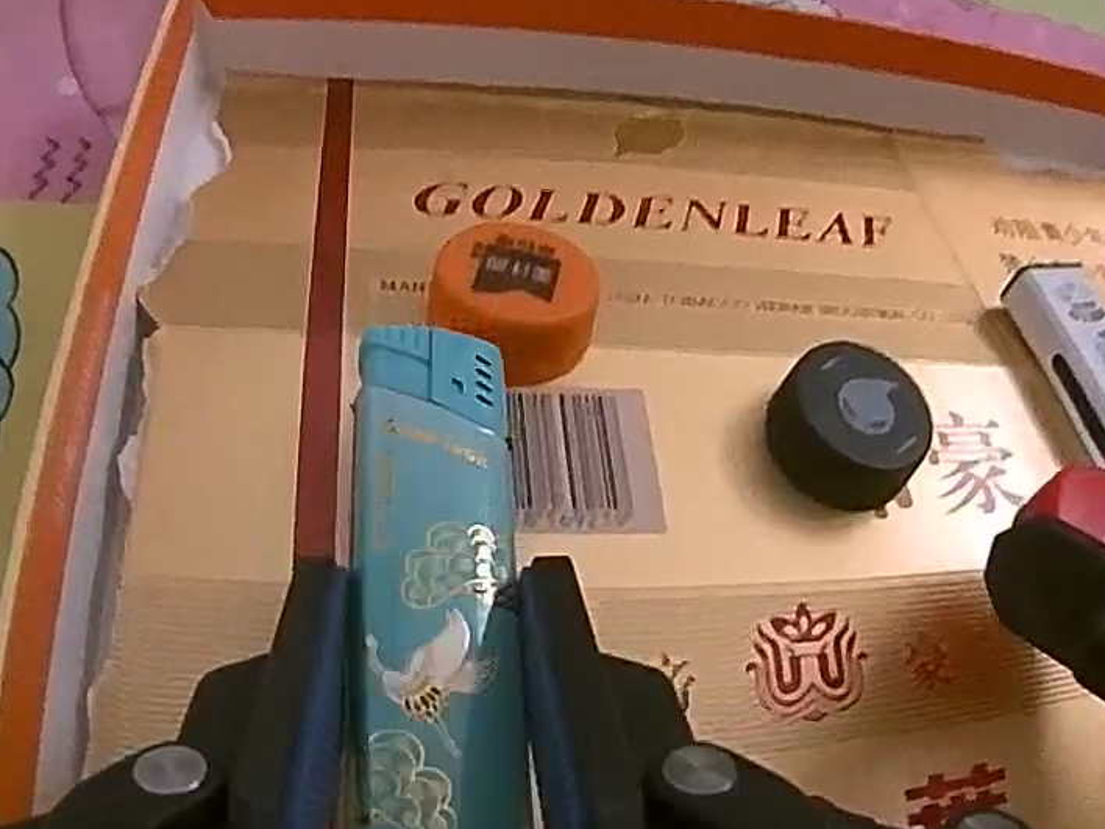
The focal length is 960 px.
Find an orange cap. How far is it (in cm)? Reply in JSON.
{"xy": [514, 286], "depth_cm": 16.4}
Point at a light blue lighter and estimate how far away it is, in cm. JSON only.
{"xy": [436, 807], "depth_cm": 10.3}
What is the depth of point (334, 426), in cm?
15.8
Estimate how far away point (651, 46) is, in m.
0.222
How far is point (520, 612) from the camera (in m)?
0.118
